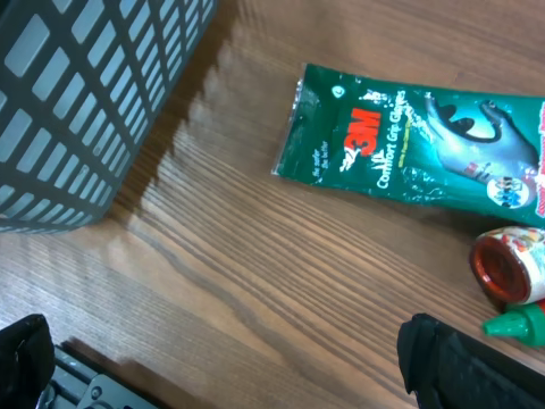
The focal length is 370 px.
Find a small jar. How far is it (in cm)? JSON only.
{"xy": [531, 263], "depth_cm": 29.7}
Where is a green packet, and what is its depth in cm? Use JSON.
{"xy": [486, 153], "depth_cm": 34.1}
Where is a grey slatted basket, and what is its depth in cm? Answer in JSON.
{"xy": [9, 138], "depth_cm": 17.6}
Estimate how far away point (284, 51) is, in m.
0.42
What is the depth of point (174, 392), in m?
0.35
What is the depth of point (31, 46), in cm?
16.0
